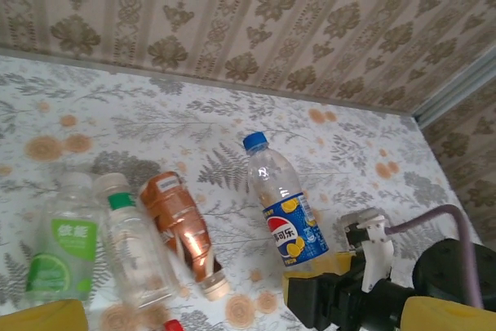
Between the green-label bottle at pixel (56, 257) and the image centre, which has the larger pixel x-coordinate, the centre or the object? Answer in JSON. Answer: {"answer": "the centre"}
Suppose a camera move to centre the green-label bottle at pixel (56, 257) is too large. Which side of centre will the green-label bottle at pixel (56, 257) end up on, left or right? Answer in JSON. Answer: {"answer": "right"}
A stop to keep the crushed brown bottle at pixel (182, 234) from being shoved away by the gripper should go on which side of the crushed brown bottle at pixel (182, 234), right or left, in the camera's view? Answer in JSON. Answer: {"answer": "left"}
